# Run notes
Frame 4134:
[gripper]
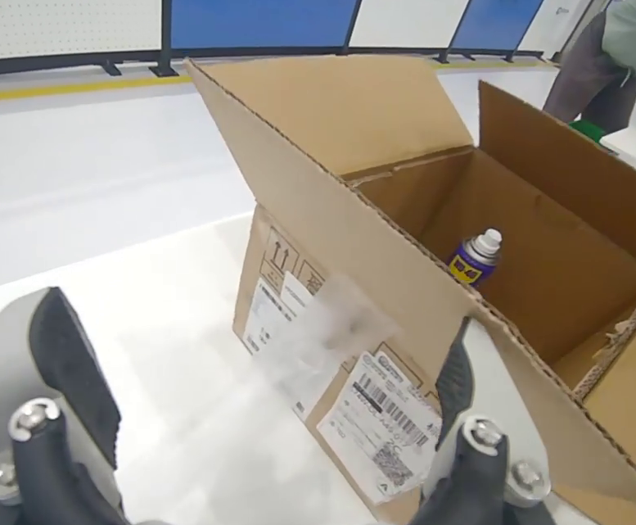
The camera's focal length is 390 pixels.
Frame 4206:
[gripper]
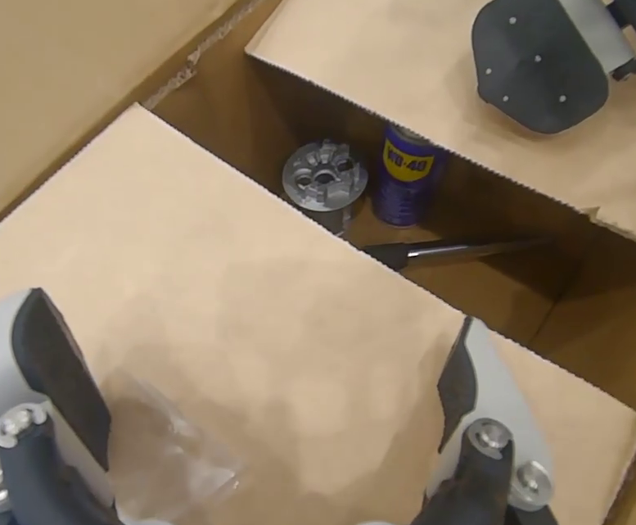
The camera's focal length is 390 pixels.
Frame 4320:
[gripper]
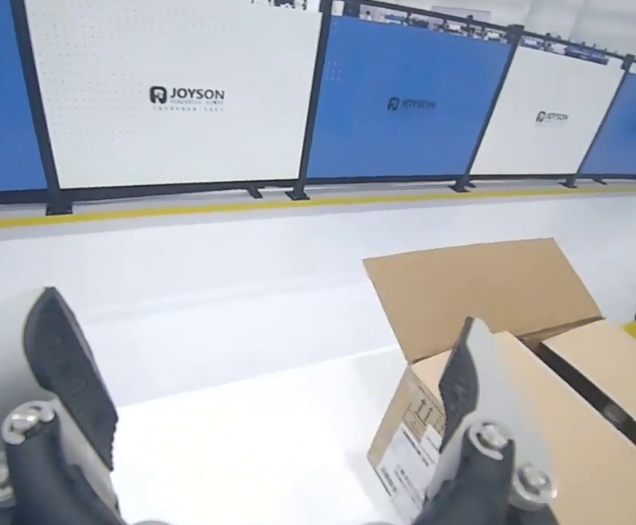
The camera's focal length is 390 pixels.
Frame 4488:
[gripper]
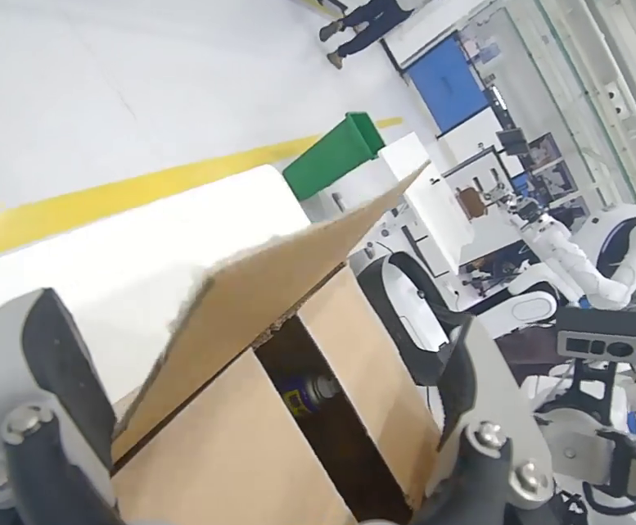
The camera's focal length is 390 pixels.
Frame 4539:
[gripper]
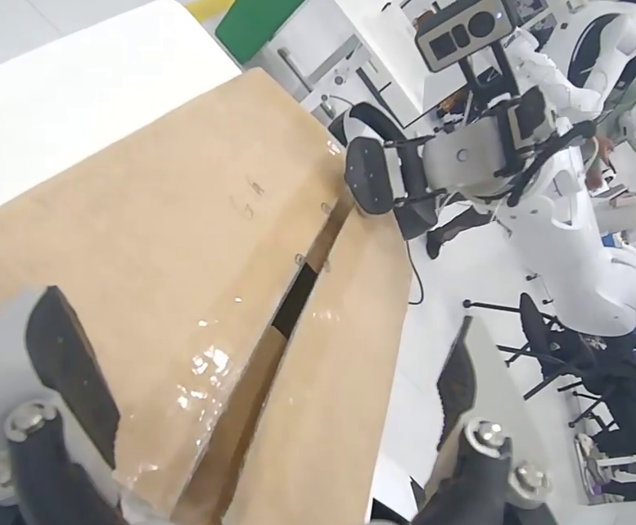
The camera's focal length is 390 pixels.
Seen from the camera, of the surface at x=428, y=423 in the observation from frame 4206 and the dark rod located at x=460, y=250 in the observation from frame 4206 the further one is the dark rod located at x=460, y=250 in the observation from frame 4206.
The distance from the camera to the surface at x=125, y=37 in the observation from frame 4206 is 177 millimeters.
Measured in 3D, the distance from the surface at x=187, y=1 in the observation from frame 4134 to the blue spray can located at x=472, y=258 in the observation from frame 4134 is 2360 millimeters.
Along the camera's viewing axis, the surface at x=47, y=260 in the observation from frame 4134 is 1116 millimeters out.
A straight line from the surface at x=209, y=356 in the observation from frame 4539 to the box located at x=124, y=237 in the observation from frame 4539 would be 67 millimeters long.
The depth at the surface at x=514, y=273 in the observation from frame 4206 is 294 millimeters.
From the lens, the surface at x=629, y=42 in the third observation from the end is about 5227 millimeters away.
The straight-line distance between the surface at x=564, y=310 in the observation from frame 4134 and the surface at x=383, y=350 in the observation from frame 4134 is 298 millimeters.
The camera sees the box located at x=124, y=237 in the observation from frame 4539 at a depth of 167 millimeters.
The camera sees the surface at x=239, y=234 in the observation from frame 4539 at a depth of 222 millimeters.
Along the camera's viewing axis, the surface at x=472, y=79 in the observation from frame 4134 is 3746 millimeters out.
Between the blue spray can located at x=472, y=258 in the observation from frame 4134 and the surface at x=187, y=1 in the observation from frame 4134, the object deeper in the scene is the surface at x=187, y=1 in the observation from frame 4134.
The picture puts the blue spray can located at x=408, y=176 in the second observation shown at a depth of 255 millimeters.
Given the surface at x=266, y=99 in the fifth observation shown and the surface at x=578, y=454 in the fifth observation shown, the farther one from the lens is the surface at x=578, y=454 in the fifth observation shown.
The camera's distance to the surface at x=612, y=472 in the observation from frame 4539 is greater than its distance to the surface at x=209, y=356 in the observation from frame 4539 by 3288 millimeters.
